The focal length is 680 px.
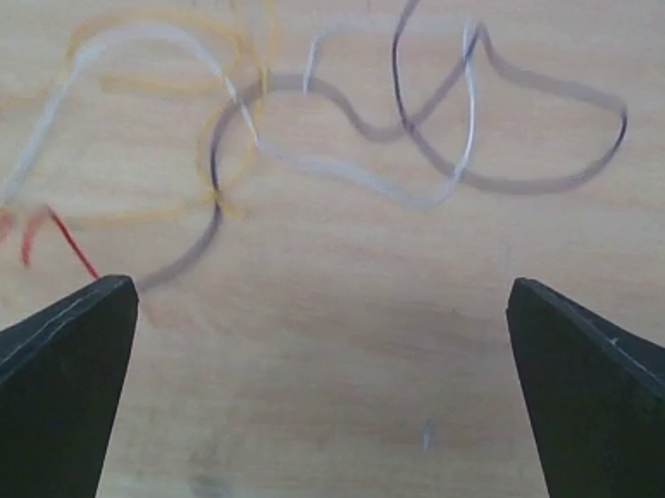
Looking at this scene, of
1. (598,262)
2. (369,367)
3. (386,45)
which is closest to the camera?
(369,367)

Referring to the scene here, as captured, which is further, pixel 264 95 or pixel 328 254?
pixel 264 95

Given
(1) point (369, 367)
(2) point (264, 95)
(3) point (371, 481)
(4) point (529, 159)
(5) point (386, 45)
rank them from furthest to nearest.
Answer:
(5) point (386, 45) → (2) point (264, 95) → (4) point (529, 159) → (1) point (369, 367) → (3) point (371, 481)

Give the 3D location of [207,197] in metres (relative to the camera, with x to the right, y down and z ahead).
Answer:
(-0.055, -0.023, 0.298)

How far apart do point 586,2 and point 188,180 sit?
10.31 inches

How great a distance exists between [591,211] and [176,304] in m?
0.182

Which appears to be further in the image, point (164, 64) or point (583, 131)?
point (164, 64)

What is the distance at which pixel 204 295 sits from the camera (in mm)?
268

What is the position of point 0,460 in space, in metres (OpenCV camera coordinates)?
(-0.045, 0.029, 0.094)

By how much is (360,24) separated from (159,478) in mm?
261

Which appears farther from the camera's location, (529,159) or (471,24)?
(471,24)

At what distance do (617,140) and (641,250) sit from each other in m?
0.067

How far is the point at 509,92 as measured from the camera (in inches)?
13.51

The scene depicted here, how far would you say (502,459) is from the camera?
231 millimetres

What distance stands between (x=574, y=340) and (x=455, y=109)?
0.240m

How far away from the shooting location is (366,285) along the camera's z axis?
0.892ft

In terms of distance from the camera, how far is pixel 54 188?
0.298m

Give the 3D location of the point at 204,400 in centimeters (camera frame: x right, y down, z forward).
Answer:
(-4.5, 5.3, 24.2)

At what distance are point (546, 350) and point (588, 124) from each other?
235mm

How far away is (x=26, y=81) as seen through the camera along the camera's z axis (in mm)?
340

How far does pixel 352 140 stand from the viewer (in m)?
0.320

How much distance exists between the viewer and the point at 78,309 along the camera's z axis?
0.398 ft

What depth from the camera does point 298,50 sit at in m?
0.360
